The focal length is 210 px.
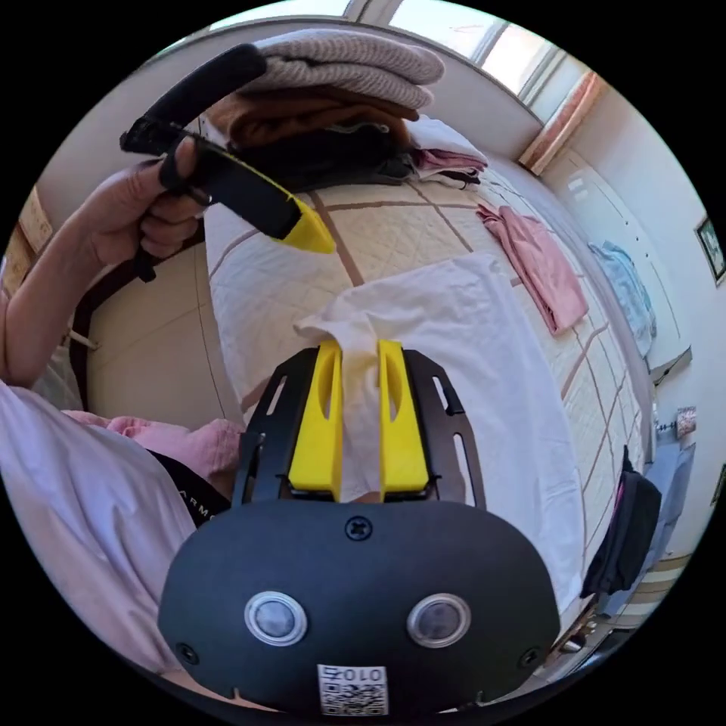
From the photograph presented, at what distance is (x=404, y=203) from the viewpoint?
298 mm

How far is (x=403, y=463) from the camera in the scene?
0.067 metres

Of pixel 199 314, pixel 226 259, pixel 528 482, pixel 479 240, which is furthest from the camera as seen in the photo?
pixel 199 314

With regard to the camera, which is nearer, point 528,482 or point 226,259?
point 528,482

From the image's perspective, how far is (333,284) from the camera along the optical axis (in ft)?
0.731

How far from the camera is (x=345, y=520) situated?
0.154ft

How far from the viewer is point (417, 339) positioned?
225 millimetres

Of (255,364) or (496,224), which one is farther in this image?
(496,224)

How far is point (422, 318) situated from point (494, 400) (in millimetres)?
125

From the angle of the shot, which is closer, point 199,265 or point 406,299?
point 406,299

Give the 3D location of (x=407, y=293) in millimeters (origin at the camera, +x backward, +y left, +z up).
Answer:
(-229, -49, 86)

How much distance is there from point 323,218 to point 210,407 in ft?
2.770

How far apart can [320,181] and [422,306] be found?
262mm

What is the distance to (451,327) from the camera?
23.4 cm

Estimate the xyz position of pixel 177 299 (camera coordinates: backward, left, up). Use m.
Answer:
(-0.819, 0.969, 0.365)

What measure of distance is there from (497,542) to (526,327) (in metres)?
0.316

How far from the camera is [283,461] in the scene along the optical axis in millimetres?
66

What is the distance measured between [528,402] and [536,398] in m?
0.023

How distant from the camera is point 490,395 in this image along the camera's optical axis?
0.215 m

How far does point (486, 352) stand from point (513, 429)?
100 mm

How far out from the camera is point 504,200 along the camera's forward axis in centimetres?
44.0

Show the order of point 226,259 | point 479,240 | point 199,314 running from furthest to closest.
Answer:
point 199,314, point 479,240, point 226,259

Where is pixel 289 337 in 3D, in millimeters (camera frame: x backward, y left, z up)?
(-208, 76, 33)
